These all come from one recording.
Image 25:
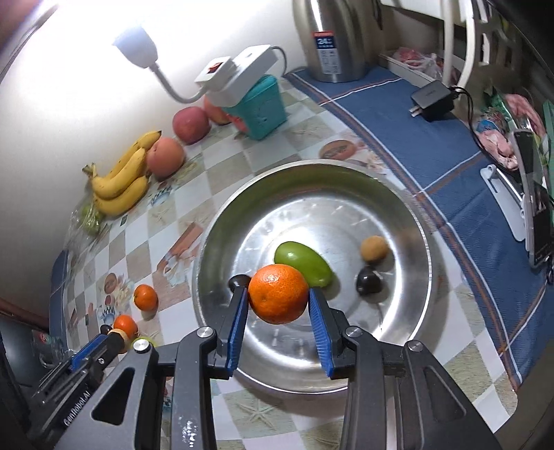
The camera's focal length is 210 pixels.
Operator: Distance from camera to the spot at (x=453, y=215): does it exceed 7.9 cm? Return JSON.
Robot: {"answer": true}
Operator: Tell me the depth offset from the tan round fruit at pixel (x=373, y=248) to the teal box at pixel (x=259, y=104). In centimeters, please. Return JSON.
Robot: {"answer_cm": 7.6}
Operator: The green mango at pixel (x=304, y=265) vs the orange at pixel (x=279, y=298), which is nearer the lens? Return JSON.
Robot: {"answer": "orange"}
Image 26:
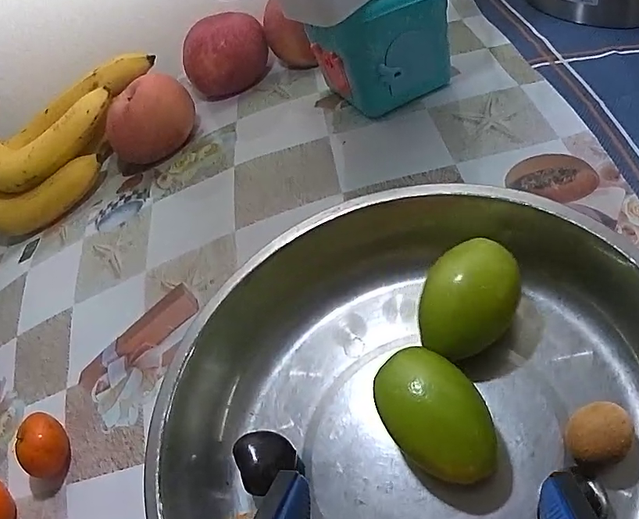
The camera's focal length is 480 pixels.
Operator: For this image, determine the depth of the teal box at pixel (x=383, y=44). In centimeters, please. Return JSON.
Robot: {"answer_cm": 26.7}
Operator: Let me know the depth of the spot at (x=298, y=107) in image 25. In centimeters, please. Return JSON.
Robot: {"answer_cm": 31.8}
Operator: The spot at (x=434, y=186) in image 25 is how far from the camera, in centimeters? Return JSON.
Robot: {"answer_cm": 19.6}
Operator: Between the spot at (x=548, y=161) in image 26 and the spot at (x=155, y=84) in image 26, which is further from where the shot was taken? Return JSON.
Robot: {"answer": "spot at (x=155, y=84) in image 26"}
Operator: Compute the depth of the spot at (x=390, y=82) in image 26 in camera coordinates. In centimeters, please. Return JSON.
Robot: {"answer_cm": 29.0}
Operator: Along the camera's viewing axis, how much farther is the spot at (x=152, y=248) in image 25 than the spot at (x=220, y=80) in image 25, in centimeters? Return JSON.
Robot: {"answer_cm": 9.9}
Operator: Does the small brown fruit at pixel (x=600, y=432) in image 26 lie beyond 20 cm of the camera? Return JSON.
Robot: {"answer": false}
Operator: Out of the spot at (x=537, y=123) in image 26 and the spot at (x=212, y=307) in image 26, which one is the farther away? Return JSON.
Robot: {"answer": "spot at (x=537, y=123) in image 26"}
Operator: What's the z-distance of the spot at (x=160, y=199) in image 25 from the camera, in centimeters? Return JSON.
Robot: {"answer_cm": 32.9}
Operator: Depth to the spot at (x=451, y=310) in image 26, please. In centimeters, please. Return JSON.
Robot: {"answer_cm": 18.3}
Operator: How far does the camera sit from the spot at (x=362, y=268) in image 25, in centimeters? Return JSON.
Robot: {"answer_cm": 19.4}
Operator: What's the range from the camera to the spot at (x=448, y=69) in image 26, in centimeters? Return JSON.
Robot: {"answer_cm": 30.6}
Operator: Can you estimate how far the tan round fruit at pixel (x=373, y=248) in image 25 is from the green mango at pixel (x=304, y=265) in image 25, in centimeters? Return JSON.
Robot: {"answer_cm": 6.5}
